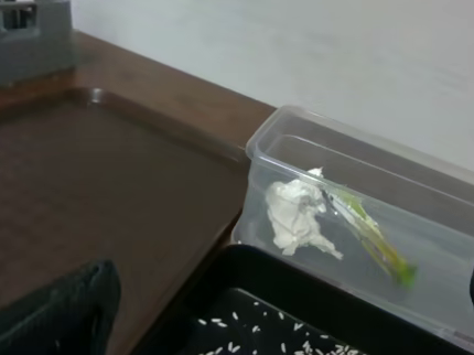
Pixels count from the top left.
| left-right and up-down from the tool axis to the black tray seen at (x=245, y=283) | 3.5 cm to the left and 14.4 cm down |
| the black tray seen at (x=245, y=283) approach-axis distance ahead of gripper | 14.8 cm |
